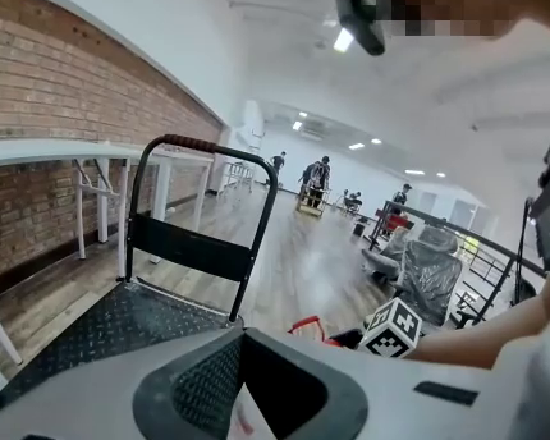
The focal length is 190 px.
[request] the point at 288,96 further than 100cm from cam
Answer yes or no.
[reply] Yes.
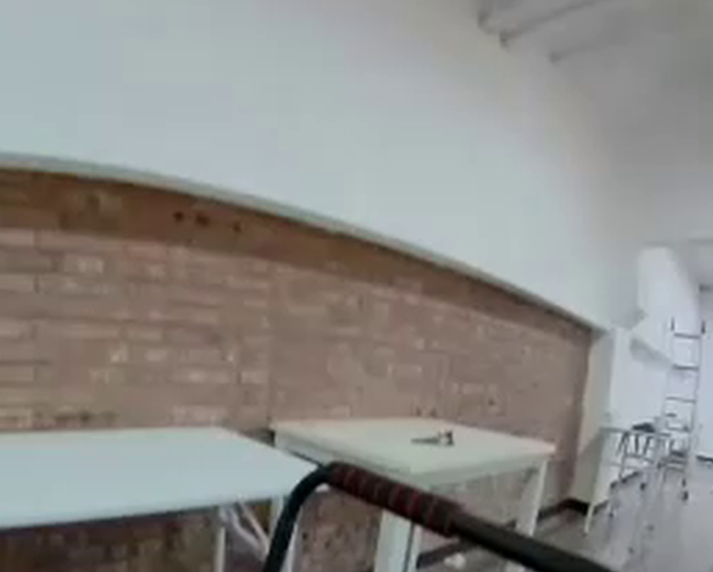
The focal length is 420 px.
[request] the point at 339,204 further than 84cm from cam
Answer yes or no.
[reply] Yes.
